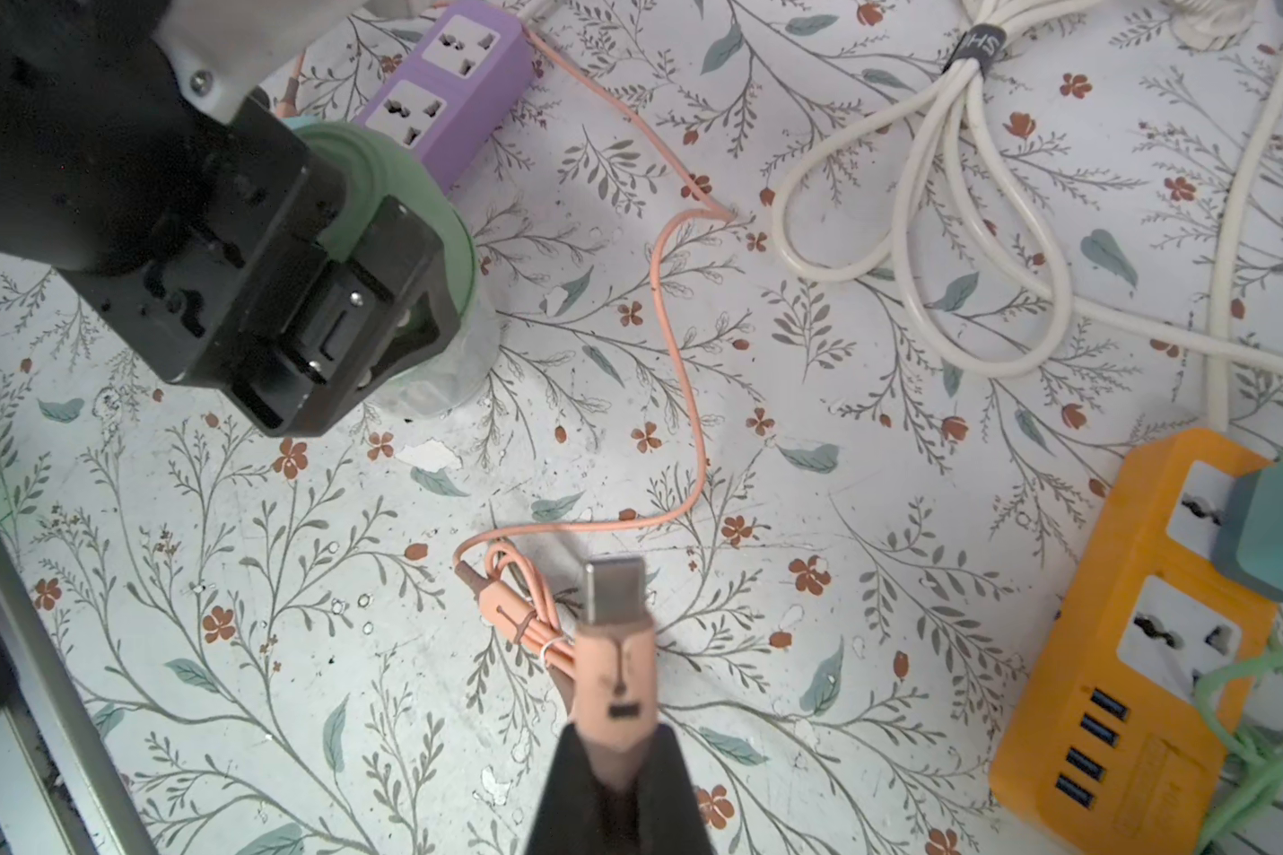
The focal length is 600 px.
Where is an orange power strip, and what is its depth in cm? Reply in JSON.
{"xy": [1106, 768], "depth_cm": 21.0}
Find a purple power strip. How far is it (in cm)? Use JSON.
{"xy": [455, 87], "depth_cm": 32.6}
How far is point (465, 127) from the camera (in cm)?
33.2
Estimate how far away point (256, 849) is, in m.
0.25
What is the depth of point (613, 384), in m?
0.30
